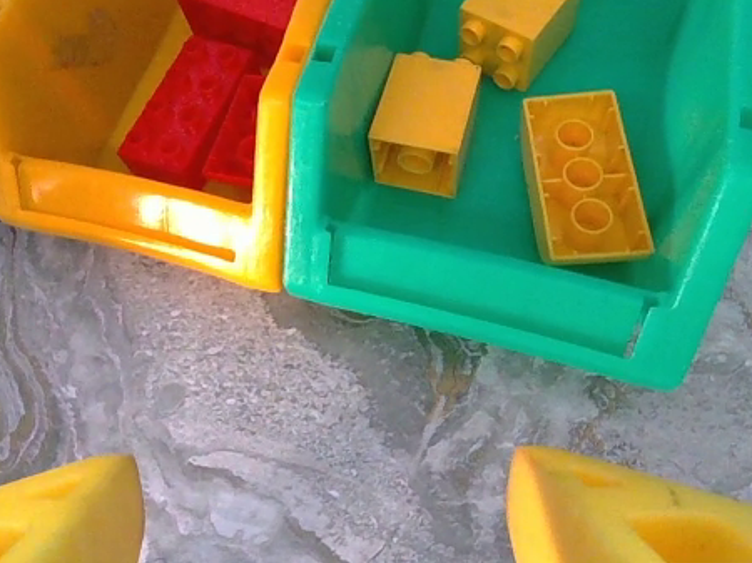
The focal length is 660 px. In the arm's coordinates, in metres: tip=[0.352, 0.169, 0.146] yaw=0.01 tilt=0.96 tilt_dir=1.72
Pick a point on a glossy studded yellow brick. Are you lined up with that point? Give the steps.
Glossy studded yellow brick: pixel (518, 17)
Spot straight below the gripper: (404, 542)
Offset right in the picture ≈ 0.059 m
Offset up in the picture ≈ 0.170 m
Picture right, in the arm's axes = (cos(yaw), sin(yaw)) = (cos(0.01), sin(0.01)) = (1.000, 0.010)
Picture up, in the arm's axes = (-sin(yaw), cos(yaw)) = (-0.010, 1.000)
Move = offset right · picture right + offset up · picture up = 0.059 · (1.000, 0.010) + 0.170 · (-0.010, 1.000) = (0.057, 0.171) m
New position = tip + move = (0.352, 0.169) + (0.057, 0.171) = (0.409, 0.340) m
Distance to move = √(0.057² + 0.171²) = 0.180 m
Lined up (within 0.02 m)? 0.180 ≥ 0.02, so no
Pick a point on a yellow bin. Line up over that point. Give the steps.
Yellow bin: pixel (79, 34)
Spot straight below the gripper: (404, 542)
Offset right in the picture ≈ -0.109 m
Offset up in the picture ≈ 0.183 m
Picture right, in the arm's axes = (cos(yaw), sin(yaw)) = (cos(0.01), sin(0.01)) = (1.000, 0.010)
Picture up, in the arm's axes = (-sin(yaw), cos(yaw)) = (-0.010, 1.000)
Move = offset right · picture right + offset up · picture up = -0.109 · (1.000, 0.010) + 0.183 · (-0.010, 1.000) = (-0.111, 0.182) m
New position = tip + move = (0.352, 0.169) + (-0.111, 0.182) = (0.241, 0.351) m
Distance to move = √((-0.111)² + 0.182²) = 0.213 m
Lined up already (within 0.02 m)? 0.213 ≥ 0.02, so no
